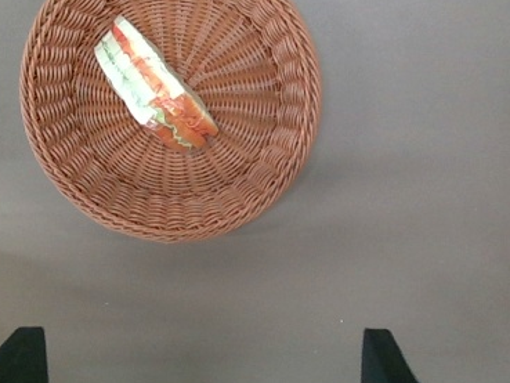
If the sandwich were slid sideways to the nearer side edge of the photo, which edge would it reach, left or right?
left
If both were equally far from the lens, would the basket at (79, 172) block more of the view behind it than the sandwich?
yes
